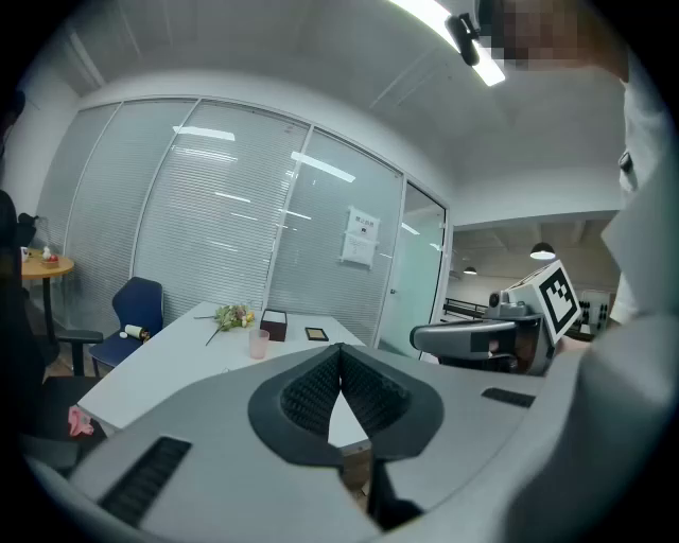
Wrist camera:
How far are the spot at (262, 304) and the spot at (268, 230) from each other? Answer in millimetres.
They're about 544 millimetres apart.
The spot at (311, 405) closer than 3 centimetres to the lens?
no
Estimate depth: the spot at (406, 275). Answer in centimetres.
179.0 centimetres, roughly.
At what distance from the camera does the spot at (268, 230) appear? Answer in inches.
It's about 43.0 inches away.
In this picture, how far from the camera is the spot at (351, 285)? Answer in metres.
I'd estimate 1.409 metres.
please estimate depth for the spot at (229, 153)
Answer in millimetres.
It's about 913 millimetres away.
